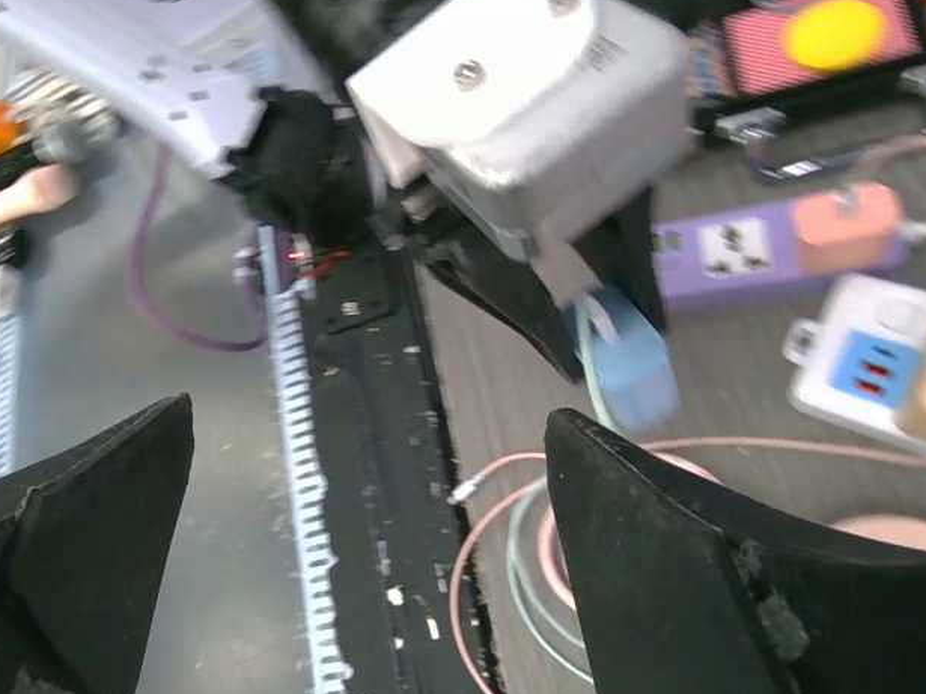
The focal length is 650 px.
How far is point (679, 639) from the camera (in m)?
0.08
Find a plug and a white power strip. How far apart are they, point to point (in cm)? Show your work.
Plug: pixel (848, 219), depth: about 32.5 cm
White power strip: pixel (889, 316), depth: about 34.1 cm
Difference across the image: about 5.9 cm
Depth difference = 34.1 - 32.5 = 1.6 cm
Total distance = sqrt(difference across the image^2 + depth difference^2) = sqrt(5.9^2 + 1.6^2) = 6.1 cm
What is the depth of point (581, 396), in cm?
43.2
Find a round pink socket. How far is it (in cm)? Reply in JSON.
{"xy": [923, 529], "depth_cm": 31.2}
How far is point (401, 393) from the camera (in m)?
0.49
